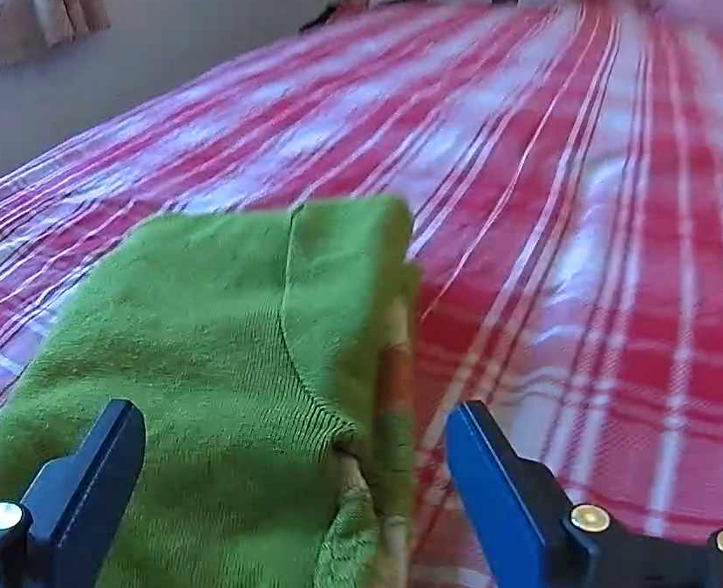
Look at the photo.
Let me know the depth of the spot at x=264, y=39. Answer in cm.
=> Roughly 202.0cm.
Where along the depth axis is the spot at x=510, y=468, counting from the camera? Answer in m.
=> Somewhere near 0.091m.
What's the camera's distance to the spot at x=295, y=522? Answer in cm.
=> 17.6cm, roughly.
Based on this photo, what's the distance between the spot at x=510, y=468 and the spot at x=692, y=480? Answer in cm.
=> It's about 16.6cm.
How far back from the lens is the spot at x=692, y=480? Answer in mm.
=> Somewhere near 193mm.
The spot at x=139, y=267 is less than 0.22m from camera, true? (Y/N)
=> N.
